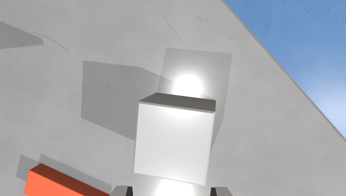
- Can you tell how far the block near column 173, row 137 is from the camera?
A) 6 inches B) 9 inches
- A)
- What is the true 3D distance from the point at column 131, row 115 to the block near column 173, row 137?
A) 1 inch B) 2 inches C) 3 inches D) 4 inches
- C)
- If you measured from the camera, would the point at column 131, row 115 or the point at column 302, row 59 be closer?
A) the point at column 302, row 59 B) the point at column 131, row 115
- B)
